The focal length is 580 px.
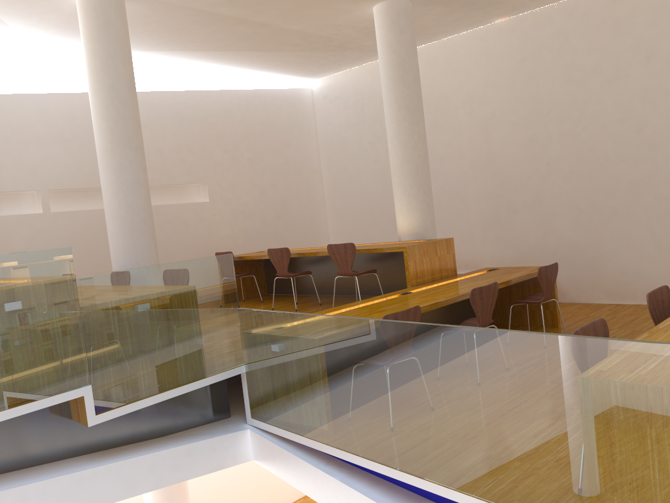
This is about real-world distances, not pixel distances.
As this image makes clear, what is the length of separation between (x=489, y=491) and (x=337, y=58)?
6885mm

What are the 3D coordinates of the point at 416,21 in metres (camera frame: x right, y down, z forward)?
(0.97, -2.73, 6.90)

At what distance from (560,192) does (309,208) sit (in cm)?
402

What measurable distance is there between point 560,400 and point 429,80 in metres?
6.44

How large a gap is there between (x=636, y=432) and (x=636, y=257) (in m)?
4.91

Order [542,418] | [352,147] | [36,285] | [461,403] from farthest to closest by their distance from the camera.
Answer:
[352,147], [36,285], [461,403], [542,418]

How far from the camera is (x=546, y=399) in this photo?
2.25 meters

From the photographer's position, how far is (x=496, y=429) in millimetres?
2444

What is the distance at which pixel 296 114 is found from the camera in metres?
9.31

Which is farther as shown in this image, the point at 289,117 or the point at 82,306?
the point at 289,117

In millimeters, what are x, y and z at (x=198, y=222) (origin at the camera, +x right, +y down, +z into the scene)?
(-1877, -401, 7984)

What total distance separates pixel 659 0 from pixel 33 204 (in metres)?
7.11

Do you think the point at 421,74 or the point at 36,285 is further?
the point at 421,74

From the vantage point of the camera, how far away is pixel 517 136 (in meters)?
7.13

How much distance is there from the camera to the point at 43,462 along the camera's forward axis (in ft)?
10.6

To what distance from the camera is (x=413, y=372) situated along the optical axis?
9.10 feet

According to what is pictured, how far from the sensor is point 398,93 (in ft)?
20.3

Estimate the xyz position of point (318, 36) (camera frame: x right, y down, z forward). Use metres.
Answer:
(-0.20, -2.66, 7.19)

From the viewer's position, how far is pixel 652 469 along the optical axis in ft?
6.46

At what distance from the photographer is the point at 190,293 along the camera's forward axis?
371cm

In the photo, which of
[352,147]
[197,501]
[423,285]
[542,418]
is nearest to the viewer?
[542,418]

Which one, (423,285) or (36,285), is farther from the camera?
(423,285)

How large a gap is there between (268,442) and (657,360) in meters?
2.57
